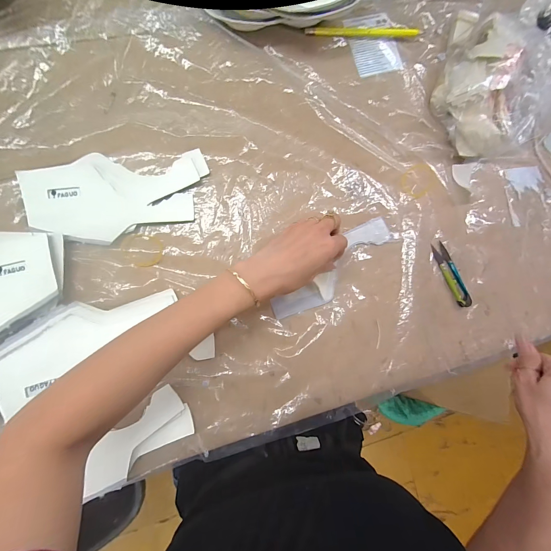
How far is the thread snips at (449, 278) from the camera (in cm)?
39.6
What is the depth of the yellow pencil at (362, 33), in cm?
39.2
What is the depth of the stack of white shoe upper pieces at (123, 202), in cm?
33.5
